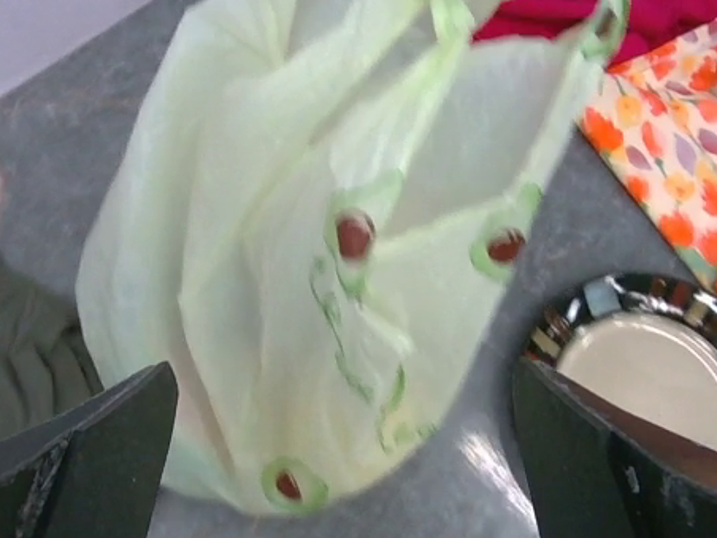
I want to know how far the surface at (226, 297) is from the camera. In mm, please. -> Somewhere near 366 mm.
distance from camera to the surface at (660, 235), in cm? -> Somewhere near 55.5 cm.
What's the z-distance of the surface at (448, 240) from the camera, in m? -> That's 0.325 m.
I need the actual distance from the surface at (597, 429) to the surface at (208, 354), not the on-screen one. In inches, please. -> Around 12.0 in, point to point.
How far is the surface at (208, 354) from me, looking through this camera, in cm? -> 37.6 cm.
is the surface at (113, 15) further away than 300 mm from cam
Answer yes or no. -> yes
